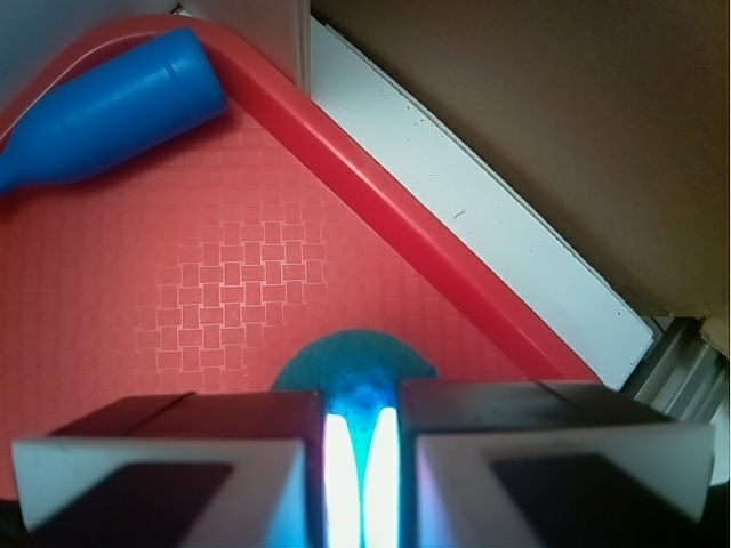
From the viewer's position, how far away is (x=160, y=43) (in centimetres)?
12.9

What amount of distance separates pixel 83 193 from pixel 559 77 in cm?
18.5

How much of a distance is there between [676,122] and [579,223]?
7.2 cm

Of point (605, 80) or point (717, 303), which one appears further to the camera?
point (717, 303)

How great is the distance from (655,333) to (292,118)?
0.204m

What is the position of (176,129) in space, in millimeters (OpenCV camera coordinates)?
(-65, -57, 141)

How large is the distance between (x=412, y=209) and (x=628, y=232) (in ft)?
0.316

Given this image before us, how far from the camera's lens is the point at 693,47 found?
8.4cm

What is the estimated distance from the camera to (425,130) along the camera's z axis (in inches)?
6.90

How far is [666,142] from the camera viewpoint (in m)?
0.112

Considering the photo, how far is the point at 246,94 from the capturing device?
15.3cm

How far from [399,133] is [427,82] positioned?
25 millimetres

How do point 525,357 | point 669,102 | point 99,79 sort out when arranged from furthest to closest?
1. point 525,357
2. point 99,79
3. point 669,102

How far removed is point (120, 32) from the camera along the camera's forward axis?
143 mm

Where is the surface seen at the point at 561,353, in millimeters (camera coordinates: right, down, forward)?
(87, 30, 149)

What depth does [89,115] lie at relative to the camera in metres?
0.125

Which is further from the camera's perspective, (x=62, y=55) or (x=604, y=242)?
(x=604, y=242)

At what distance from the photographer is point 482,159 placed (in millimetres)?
182

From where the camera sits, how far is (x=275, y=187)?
159mm

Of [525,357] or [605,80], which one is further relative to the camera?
[525,357]

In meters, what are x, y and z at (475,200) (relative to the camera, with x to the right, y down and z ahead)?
(0.060, -0.037, 0.175)

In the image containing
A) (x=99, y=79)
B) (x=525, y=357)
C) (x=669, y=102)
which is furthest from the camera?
(x=525, y=357)

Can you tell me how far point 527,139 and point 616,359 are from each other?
0.379ft
